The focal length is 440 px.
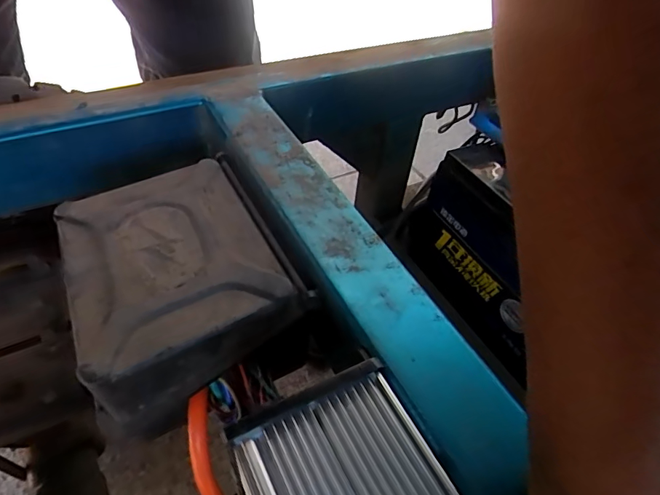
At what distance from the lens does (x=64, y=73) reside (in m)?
0.619

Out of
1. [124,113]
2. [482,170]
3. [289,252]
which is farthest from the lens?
[482,170]

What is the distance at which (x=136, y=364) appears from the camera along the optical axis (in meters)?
0.219

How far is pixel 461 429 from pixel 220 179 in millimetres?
224

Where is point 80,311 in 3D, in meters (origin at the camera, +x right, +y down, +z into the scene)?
(-0.137, 0.035, 0.242)

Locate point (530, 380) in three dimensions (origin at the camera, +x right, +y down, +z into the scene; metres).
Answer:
(0.073, 0.048, 0.161)

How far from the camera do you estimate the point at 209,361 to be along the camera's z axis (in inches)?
9.42

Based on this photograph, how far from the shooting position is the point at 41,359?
408 mm

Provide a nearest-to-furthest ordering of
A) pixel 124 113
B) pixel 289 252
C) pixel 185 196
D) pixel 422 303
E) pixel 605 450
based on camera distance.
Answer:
pixel 605 450 → pixel 422 303 → pixel 289 252 → pixel 185 196 → pixel 124 113

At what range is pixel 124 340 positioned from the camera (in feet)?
0.737

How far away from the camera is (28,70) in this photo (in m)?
0.598

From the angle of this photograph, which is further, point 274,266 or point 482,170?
point 482,170

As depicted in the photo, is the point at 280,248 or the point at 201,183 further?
the point at 201,183

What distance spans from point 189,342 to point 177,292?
3.4 cm

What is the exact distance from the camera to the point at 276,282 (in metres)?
0.249

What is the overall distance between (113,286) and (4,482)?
62.5cm

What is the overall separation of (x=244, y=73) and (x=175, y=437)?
56.1 cm

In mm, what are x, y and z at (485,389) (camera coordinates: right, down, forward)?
(73, 67, 206)

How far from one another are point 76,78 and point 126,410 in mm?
569

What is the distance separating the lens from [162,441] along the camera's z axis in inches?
26.92

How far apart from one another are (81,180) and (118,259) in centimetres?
14.0

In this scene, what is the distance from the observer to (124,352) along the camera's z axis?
221 mm

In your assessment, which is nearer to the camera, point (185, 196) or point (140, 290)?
point (140, 290)
